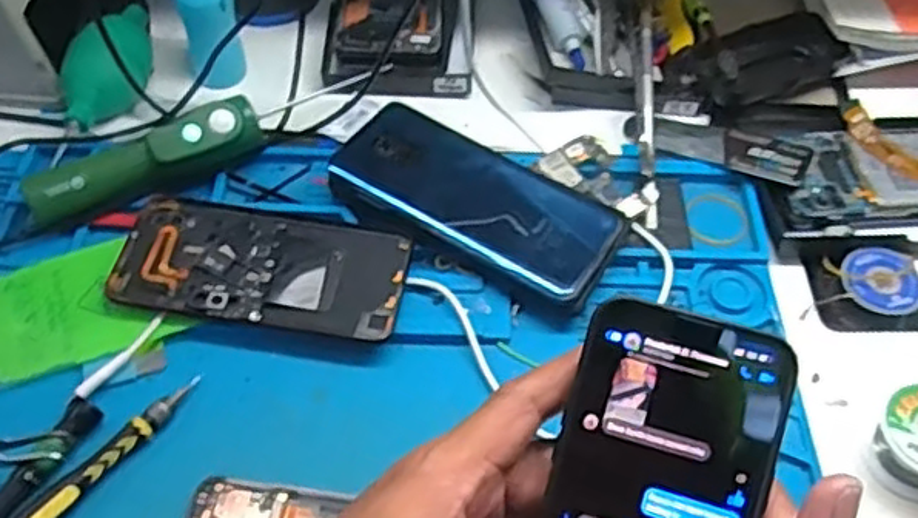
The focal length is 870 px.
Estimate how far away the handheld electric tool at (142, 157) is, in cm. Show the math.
Edge pixels: (28, 212), (258, 119)
Physical size across the line of sight ≈ 14.5 cm
Size in pixels = √((258 − 28)² + (212 − 119)²) = 248 px
Depth = focal length × physical size / size in pixels = 870 × 14.5 / 248 = 50.9 cm
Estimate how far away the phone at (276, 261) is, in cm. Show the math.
Edge pixels: (122, 247), (404, 289)
Physical size across the line of sight ≈ 15.9 cm
Size in pixels = √((404 − 122)² + (289 − 247)²) = 285 px
Depth = focal length × physical size / size in pixels = 870 × 15.9 / 285 = 48.5 cm
